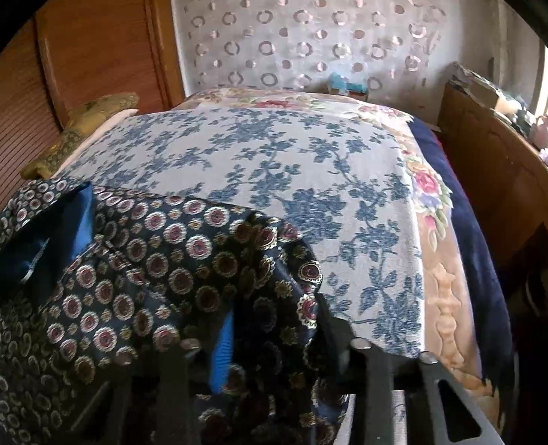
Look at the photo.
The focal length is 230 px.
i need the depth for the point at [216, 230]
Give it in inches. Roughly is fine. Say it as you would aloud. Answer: Six inches
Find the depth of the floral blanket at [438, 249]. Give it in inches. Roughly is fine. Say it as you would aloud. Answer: Seventeen inches
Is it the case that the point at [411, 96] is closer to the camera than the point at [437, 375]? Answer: No
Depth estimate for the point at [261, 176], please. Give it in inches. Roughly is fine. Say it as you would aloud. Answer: Eight inches
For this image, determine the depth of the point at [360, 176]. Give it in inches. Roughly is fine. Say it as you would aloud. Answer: Eight inches
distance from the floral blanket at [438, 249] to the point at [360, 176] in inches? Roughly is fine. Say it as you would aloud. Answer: Fifteen inches
